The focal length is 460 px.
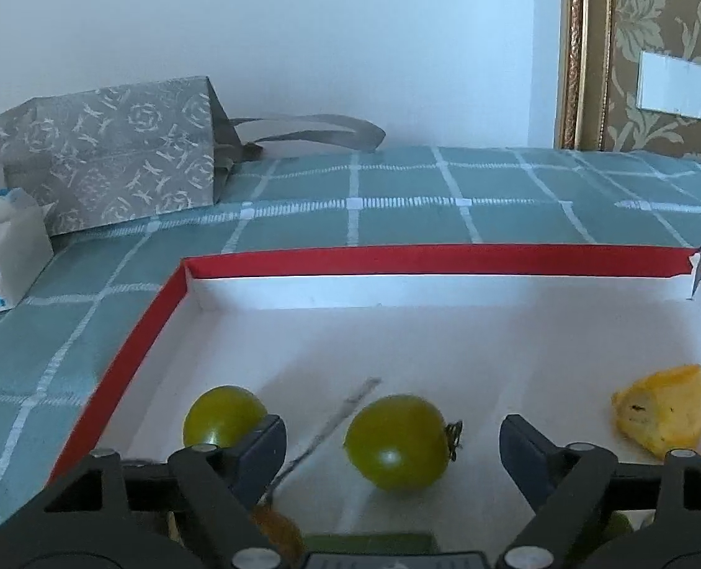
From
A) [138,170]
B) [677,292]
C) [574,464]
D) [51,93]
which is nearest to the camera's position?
[574,464]

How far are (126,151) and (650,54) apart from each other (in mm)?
679

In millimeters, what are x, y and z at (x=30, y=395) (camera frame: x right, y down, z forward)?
(-187, 60, 217)

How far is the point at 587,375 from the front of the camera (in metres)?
0.20

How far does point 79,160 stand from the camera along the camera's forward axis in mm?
371

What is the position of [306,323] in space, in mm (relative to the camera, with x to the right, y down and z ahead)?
(-24, 21, 251)

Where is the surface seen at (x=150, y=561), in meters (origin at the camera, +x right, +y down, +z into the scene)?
(-0.031, 0.040, 0.056)

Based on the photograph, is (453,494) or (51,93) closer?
(453,494)

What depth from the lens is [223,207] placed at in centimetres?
39.5

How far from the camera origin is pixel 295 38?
60.5cm

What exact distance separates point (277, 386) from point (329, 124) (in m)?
0.35

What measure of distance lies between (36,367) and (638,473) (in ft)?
0.99

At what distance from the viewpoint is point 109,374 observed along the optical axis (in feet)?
0.59

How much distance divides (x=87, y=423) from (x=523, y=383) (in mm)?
190

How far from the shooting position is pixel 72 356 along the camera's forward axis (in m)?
0.24

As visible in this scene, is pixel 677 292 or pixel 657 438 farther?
pixel 677 292

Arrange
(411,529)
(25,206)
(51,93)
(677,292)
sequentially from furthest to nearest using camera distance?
(51,93)
(25,206)
(677,292)
(411,529)

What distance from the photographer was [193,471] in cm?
8.5

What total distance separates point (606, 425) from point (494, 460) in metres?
0.06

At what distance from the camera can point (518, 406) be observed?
18.9 cm

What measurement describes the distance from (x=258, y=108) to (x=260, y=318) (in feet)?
1.63

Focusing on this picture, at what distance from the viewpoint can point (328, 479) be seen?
16.7 centimetres

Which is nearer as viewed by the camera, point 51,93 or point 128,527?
point 128,527
